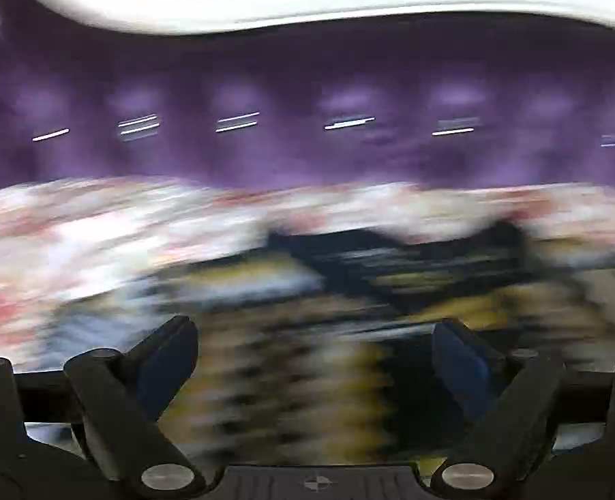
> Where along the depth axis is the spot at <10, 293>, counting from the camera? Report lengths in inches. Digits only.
10.7
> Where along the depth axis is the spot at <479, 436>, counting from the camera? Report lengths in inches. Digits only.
2.8
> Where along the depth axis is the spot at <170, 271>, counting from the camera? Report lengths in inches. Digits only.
11.9
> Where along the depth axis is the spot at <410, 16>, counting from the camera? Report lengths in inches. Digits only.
15.0
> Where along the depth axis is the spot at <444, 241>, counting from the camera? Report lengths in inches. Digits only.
13.0
